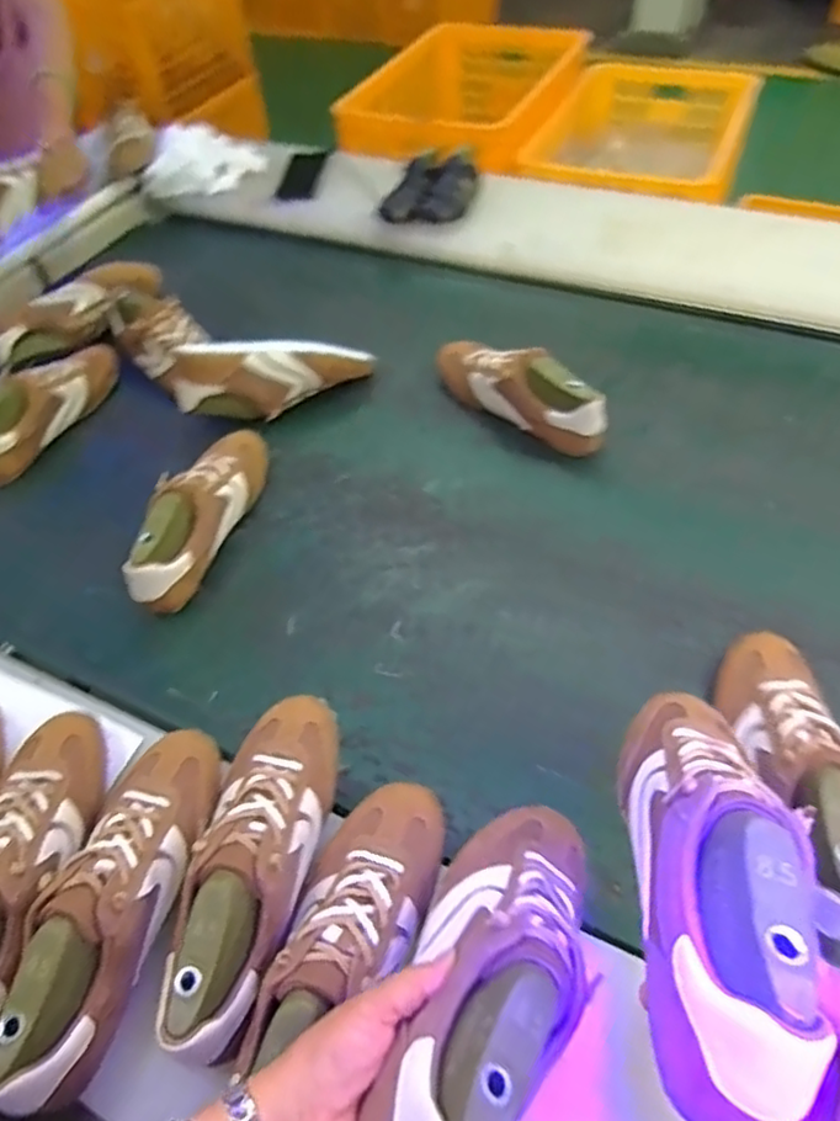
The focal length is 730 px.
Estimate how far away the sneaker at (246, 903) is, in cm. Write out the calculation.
Edge pixels: (309, 695), (181, 1057)
Actual size across the view ≈ 28.1 cm
Apparent size = √((309 − 181)² + (1057 − 695)²) = 384 px
Distance = focal length × actual size ÷ apparent size = 730 × 28.1 ÷ 384 = 53.4 cm
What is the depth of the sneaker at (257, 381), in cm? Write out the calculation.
Edge pixels: (164, 375), (370, 375)
Actual size across the view ≈ 27.3 cm
Apparent size = 370 − 164 = 206 px
Distance = focal length × actual size ÷ apparent size = 730 × 27.3 ÷ 206 = 96.7 cm
